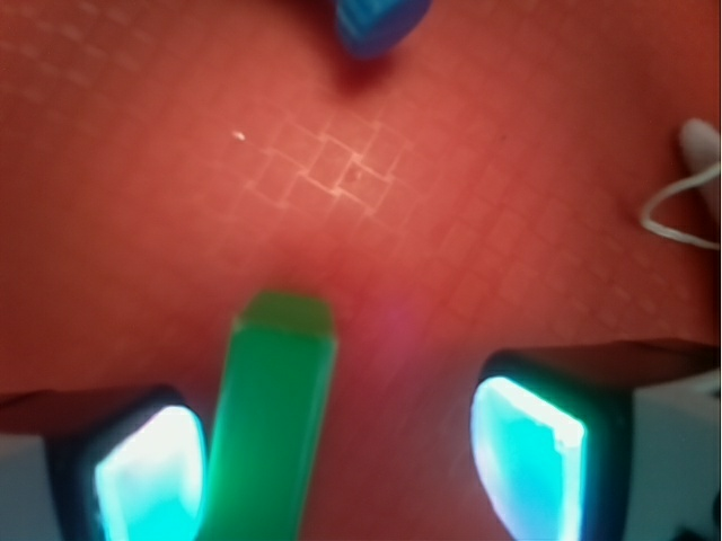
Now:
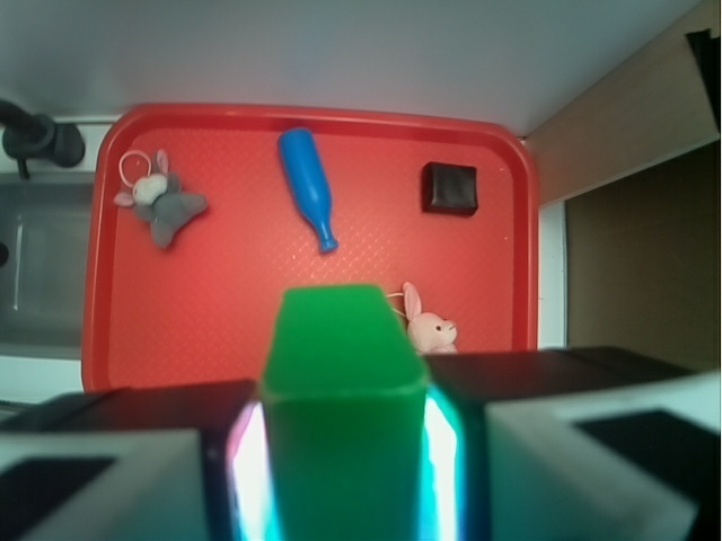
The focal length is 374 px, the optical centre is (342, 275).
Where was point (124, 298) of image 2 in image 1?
out of view
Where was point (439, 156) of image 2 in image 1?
out of view
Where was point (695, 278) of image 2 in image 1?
out of view
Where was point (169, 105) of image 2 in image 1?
out of view
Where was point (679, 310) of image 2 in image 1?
out of view
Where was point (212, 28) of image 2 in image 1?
out of view
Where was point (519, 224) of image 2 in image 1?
out of view
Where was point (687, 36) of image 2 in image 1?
out of view
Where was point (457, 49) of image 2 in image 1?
out of view
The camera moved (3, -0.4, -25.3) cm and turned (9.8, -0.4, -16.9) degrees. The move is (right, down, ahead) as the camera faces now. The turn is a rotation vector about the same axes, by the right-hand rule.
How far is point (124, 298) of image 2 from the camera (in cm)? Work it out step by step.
Same point in image 1: out of view, so can't triangulate
Depth ≈ 31.9 cm
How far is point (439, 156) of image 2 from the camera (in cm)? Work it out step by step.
Same point in image 1: out of view, so can't triangulate
Depth ≈ 34.7 cm
